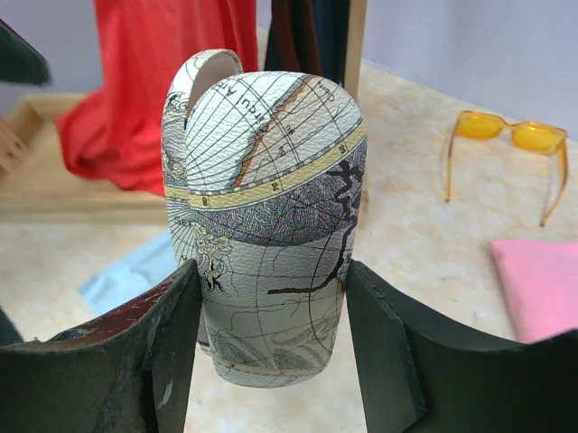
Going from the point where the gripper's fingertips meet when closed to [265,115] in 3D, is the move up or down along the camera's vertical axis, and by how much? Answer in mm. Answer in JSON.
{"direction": "up", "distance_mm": 51}

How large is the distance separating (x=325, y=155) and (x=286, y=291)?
5.0cm

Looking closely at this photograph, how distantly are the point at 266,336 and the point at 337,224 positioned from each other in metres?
0.051

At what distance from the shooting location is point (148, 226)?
0.479m

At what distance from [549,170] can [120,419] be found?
0.608 meters

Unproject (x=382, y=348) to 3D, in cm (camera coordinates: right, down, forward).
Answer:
(2.7, 3.8, 10.2)

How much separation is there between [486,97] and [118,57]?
56.1 centimetres

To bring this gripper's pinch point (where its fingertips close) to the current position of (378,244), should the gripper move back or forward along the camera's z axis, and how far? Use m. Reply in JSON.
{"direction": "forward", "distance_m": 0.296}

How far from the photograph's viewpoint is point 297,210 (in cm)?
11.5

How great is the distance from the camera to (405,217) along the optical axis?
468mm

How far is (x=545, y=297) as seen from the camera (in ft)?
1.174

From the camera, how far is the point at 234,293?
0.127 meters

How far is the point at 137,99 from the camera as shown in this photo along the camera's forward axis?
46.0 cm

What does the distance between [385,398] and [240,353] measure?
0.059m

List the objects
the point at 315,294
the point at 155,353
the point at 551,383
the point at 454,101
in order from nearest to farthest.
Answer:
the point at 551,383 < the point at 155,353 < the point at 315,294 < the point at 454,101

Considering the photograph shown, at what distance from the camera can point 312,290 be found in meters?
0.129

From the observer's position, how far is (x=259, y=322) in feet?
0.429

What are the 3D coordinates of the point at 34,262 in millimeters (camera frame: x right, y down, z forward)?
(-330, 55, 454)

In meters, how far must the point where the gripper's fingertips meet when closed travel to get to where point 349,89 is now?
0.313

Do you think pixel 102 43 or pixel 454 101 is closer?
pixel 102 43

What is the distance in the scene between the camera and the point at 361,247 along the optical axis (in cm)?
44.3

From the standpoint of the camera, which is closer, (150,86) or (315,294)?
(315,294)

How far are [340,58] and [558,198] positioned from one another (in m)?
0.354

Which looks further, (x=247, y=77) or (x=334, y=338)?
(x=334, y=338)

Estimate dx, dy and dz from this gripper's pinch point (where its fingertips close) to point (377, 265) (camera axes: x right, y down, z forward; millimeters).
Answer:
(111, 36, 278)

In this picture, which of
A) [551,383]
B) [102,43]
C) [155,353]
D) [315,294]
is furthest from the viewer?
[102,43]

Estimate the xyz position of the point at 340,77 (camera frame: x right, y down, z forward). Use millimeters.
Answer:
(57, -158, 391)
